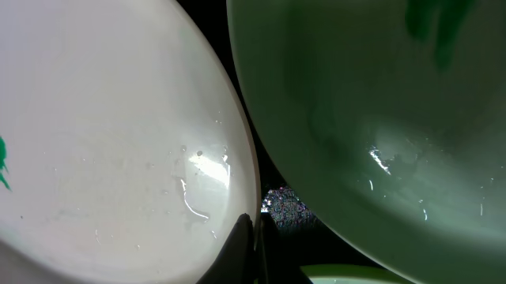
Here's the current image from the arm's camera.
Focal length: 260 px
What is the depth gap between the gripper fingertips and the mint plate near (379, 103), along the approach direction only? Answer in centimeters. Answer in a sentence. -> The forward offset of the mint plate near (379, 103) from the gripper's fingertips along the approach axis is 1.3 cm.
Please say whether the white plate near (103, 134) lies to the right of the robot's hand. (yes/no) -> No
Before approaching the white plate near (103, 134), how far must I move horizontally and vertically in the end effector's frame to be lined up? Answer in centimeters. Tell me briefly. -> You'd move 6.4 cm to the left and 2.8 cm up.
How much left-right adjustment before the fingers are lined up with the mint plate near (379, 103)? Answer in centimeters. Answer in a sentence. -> The off-center distance of the mint plate near (379, 103) from the gripper centerline is 4.4 cm to the right.
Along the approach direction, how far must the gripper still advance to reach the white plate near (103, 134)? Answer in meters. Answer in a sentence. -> The approach depth from the fingertips to the white plate near (103, 134) is about 0.030 m.
